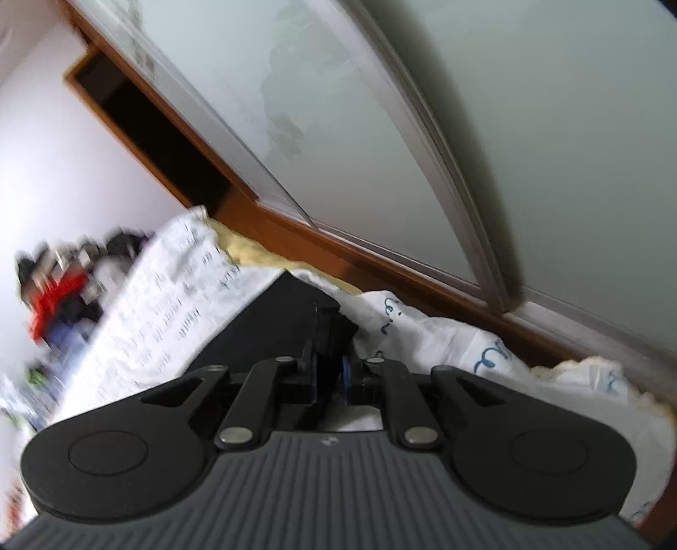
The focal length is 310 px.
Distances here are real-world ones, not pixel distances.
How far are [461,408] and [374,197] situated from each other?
53.9 cm

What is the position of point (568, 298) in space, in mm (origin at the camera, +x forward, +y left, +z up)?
(391, -371, -39)

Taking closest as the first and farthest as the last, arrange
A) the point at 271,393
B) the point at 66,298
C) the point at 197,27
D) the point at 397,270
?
the point at 271,393
the point at 197,27
the point at 397,270
the point at 66,298

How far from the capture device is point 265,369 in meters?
0.085

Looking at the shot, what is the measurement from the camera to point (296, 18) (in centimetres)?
26.1

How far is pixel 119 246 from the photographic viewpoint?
2.147m

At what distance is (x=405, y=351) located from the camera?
0.143m

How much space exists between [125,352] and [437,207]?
1.704 ft

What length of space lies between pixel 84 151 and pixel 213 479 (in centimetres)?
294.3

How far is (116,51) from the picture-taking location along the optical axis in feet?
3.370

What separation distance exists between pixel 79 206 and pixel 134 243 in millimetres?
666

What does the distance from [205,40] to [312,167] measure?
0.362 meters

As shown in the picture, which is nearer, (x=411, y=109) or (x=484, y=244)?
(x=411, y=109)

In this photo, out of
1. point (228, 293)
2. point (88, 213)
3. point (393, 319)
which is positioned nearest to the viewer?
point (393, 319)

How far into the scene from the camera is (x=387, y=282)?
1022mm

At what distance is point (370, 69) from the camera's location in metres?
0.248

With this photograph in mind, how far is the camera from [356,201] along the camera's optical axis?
654 millimetres

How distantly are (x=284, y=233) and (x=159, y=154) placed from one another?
5.921ft

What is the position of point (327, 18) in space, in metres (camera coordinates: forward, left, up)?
(0.211, 0.004, 0.225)

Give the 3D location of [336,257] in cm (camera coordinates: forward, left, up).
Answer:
(126.7, -1.7, 6.3)

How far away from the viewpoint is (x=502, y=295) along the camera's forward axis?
516mm

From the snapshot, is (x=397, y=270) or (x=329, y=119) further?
(x=397, y=270)

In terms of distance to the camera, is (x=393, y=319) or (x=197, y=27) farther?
(x=197, y=27)
